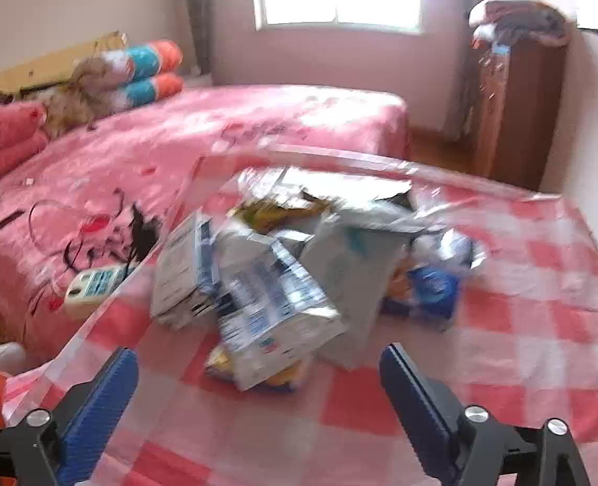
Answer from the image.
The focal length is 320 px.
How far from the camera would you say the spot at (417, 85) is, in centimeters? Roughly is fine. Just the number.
224
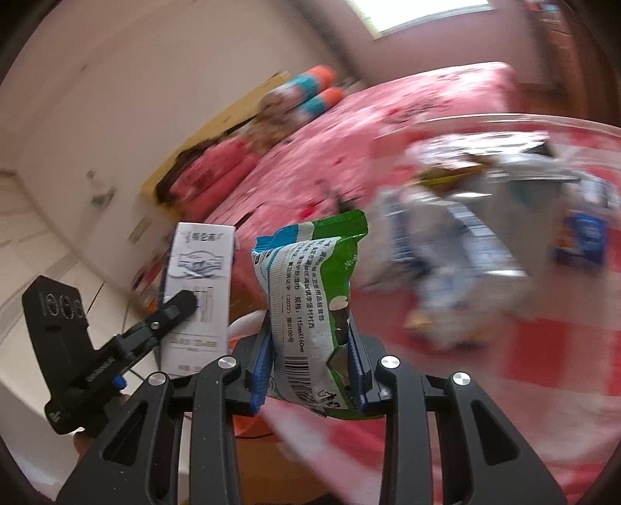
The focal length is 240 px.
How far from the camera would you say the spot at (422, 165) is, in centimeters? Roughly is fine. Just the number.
34
